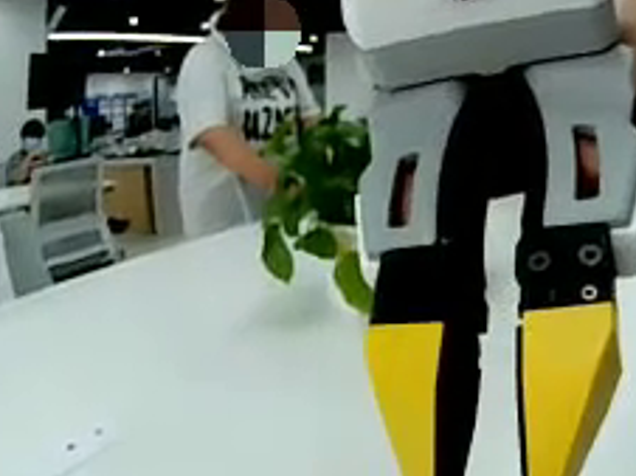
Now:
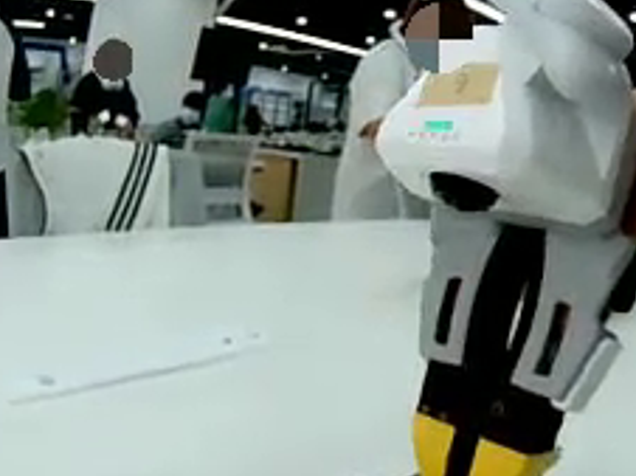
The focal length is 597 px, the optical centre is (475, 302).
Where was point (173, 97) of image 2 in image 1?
[13, 131]
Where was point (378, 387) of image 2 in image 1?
[222, 470]
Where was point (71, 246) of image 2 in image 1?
out of view
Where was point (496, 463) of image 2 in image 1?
moved
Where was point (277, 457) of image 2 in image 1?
out of view
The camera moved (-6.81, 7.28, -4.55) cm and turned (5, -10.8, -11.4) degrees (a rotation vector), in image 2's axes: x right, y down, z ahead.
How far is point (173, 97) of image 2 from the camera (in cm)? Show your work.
Match in image 1: (13, 131)
Lens distortion: too large to triangulate
Depth by eye ≈ 482.1 cm
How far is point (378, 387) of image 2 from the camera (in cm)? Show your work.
Match in image 1: (222, 470)
Lens distortion: too large to triangulate
Depth by eye ≈ 53.5 cm
